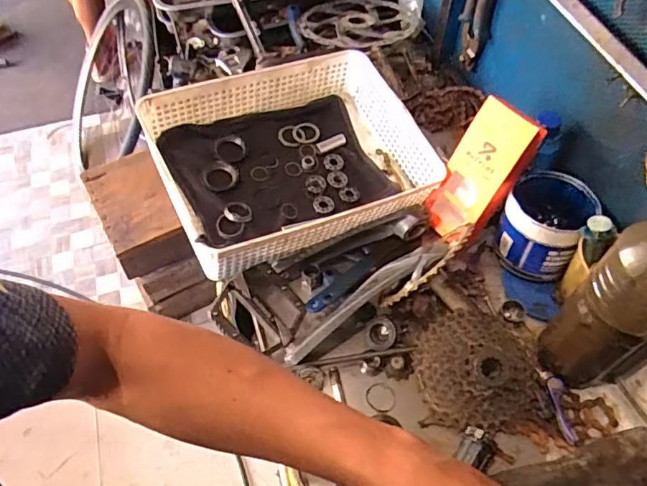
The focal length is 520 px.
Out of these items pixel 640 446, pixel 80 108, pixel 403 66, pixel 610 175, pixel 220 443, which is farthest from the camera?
pixel 80 108

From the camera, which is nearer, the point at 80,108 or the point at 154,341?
the point at 154,341

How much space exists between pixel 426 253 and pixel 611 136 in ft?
0.779

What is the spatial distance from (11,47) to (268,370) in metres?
2.400

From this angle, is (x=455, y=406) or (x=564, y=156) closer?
(x=455, y=406)

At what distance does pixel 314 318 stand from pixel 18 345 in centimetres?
39.0

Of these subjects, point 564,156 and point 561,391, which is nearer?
point 561,391

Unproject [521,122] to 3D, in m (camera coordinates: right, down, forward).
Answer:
(0.224, -0.136, 0.586)

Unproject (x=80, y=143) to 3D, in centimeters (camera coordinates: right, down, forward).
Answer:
(-96.8, -39.5, 206.6)

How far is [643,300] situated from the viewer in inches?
16.37

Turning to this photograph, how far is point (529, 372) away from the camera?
565 millimetres

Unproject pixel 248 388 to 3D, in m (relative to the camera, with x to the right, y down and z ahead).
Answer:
(-0.051, 0.098, 0.351)

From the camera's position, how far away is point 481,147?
626mm

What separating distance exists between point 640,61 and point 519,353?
0.314m

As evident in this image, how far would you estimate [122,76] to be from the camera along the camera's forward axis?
1.818 metres

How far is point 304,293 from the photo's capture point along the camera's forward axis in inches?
25.99

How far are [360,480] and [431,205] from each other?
1.466ft

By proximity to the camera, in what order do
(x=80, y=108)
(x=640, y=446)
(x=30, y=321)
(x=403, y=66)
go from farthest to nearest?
(x=80, y=108) → (x=403, y=66) → (x=640, y=446) → (x=30, y=321)

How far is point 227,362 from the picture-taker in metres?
0.357

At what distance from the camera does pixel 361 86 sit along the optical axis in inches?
30.90

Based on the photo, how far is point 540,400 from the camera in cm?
56.0

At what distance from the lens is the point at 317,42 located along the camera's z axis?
826 millimetres
